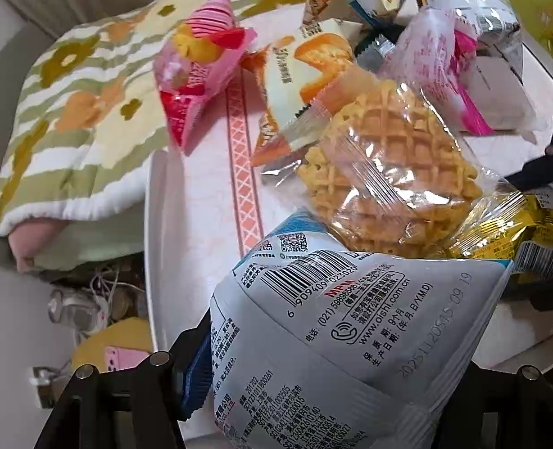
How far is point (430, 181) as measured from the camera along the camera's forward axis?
13.0cm

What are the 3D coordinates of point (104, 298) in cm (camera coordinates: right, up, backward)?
(-66.7, -26.8, -88.5)

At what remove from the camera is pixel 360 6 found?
0.190 meters

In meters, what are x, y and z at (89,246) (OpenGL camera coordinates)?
(-0.548, -0.058, -0.671)

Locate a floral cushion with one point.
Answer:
(61, 116)

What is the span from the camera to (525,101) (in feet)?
0.450

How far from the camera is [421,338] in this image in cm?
5.8

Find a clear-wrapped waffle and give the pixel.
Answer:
(390, 169)

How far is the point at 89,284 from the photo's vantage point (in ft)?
2.918

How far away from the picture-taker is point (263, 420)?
63 mm

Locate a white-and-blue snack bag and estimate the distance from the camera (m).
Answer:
(335, 355), 0.062 m

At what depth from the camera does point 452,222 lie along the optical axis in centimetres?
13.1

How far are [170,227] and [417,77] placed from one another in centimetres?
18.0

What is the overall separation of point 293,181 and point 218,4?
172 millimetres

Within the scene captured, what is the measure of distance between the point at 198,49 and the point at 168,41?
0.040 meters

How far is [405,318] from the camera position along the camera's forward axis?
0.063m

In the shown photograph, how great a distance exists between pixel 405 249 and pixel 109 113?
2.374 feet

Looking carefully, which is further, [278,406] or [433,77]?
[433,77]

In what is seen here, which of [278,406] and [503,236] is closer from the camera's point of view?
[278,406]

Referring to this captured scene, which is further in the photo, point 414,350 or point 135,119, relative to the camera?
point 135,119
